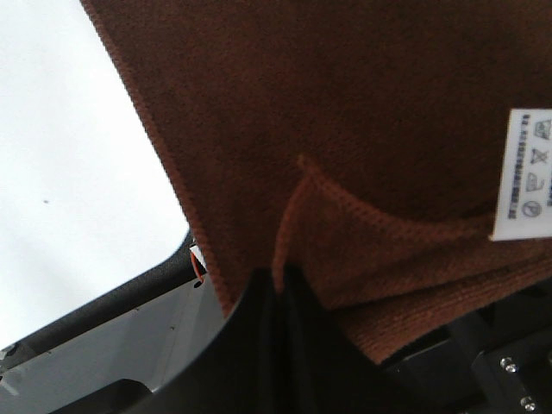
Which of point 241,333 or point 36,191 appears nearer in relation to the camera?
point 241,333

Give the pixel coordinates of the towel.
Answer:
[345, 103]

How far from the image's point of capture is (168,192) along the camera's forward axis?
268 millimetres

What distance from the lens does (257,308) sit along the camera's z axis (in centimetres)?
9.3

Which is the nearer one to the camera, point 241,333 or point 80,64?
point 241,333

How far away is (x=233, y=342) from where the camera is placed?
0.080m

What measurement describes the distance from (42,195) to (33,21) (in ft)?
0.339

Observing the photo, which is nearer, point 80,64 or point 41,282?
point 80,64

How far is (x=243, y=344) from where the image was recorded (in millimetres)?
79

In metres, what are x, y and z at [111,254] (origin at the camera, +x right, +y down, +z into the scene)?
(-0.109, 0.044, 0.286)

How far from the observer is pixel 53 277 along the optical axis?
0.294 meters

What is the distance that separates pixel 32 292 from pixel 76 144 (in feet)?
0.392

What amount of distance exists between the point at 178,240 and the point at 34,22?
0.487ft

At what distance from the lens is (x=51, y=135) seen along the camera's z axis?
0.254 metres

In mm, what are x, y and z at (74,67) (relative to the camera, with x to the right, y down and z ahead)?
(-111, -67, 238)

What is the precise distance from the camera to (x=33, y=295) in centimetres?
30.1

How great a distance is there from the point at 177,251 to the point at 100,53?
0.496 ft

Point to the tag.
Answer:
(529, 172)

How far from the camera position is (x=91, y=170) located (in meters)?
0.262
